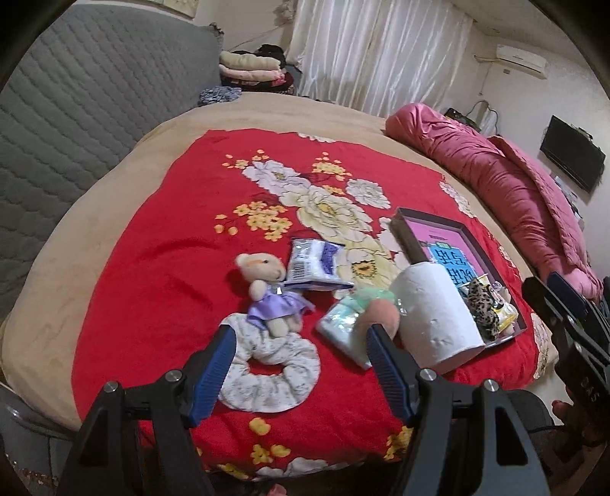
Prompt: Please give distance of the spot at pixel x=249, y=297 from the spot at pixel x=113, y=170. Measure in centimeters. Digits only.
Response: 53.3

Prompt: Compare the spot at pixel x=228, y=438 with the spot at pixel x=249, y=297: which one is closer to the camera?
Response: spot at pixel x=228, y=438

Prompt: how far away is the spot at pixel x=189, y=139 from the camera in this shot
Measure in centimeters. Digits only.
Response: 55.4

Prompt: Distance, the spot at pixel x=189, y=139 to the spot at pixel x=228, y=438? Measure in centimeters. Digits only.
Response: 70.9

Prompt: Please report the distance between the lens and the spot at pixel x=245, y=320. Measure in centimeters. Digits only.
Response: 22.3

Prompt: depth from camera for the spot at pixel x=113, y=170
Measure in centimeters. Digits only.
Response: 41.7

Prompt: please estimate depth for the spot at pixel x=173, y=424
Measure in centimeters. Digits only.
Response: 5.2

